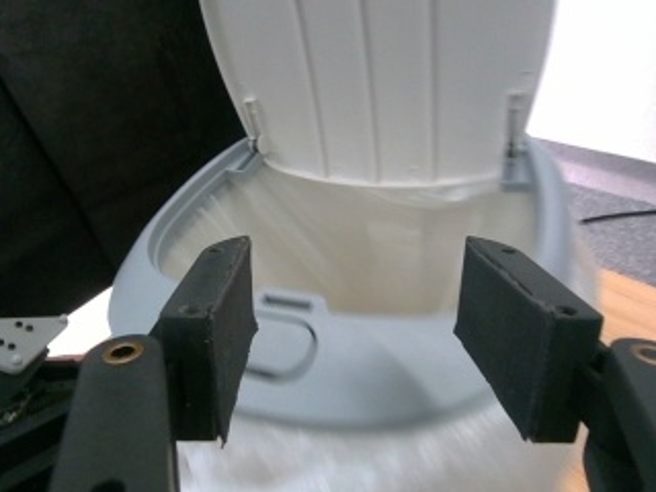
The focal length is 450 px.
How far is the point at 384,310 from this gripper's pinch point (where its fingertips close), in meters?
0.215

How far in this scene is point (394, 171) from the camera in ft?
0.843

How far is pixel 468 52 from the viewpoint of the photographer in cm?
20.1

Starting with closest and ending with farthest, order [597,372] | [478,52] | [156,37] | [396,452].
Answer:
1. [597,372]
2. [396,452]
3. [478,52]
4. [156,37]

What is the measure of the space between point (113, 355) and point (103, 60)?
47.83 inches

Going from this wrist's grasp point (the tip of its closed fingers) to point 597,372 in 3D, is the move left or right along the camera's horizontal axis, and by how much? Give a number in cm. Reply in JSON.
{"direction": "right", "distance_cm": 3.7}

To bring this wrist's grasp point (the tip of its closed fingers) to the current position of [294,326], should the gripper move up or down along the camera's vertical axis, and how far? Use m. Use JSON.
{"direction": "down", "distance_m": 0.021}

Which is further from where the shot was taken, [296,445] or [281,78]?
[281,78]

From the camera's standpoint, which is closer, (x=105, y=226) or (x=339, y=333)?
(x=339, y=333)

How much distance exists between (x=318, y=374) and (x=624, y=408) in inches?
3.47

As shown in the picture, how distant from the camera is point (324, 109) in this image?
0.249 metres

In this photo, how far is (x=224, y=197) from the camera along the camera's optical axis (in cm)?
26.8

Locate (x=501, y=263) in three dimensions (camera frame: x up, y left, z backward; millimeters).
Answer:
(-4, -35, -91)

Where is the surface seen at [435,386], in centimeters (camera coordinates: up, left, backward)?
(-4.1, -3.1, -12.9)

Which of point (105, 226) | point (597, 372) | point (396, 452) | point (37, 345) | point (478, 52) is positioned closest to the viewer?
point (597, 372)

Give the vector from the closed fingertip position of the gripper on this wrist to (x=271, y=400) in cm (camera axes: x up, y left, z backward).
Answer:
(-4.0, 2.4, -2.2)

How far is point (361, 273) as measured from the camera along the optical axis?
31.1cm

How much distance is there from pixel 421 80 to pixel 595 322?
174 mm

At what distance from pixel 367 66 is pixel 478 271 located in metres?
0.160

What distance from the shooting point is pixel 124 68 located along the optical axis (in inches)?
43.40

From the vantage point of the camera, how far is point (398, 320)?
5.68 inches

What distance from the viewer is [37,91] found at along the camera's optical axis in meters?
1.004

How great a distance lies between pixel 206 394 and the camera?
0.075 metres

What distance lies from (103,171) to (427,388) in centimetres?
123.5

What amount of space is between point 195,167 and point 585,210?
1279 millimetres

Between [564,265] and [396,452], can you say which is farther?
[564,265]

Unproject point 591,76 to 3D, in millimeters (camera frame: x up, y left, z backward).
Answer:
(566, -881, -1499)
